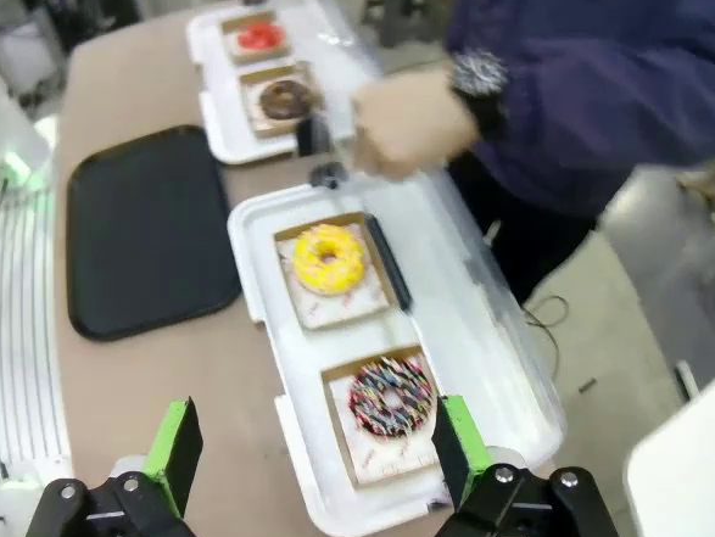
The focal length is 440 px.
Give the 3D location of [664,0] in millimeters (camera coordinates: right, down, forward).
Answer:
(294, -254, 286)

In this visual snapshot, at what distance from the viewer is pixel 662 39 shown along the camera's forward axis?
31.6 cm

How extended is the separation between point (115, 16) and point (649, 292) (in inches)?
132.05

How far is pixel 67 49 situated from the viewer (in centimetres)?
197.5

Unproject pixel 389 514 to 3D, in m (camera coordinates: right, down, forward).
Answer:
(0.036, 0.268, 0.428)

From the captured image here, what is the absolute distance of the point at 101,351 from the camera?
0.51 meters

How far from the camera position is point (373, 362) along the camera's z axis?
1.647 feet

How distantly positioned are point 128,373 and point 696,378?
2.00 m

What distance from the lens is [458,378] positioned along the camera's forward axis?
527mm

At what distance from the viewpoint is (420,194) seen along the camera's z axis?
64.8 cm

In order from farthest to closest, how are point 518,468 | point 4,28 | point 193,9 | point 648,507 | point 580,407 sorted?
point 4,28
point 580,407
point 193,9
point 648,507
point 518,468

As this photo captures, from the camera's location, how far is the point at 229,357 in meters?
0.52

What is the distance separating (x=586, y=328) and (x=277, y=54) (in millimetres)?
1431

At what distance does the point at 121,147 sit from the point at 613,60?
0.72 m

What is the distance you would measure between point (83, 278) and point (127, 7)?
8.632ft

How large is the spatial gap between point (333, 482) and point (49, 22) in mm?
2539

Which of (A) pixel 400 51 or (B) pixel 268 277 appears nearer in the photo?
(B) pixel 268 277

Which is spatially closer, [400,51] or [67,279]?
[67,279]

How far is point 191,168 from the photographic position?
0.65 m

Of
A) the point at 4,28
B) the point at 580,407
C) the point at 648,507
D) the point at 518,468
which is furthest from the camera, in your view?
the point at 4,28

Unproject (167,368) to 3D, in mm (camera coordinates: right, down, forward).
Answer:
(-239, 126, 510)

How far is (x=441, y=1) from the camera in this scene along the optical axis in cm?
220.3

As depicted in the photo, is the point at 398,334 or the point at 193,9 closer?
the point at 398,334
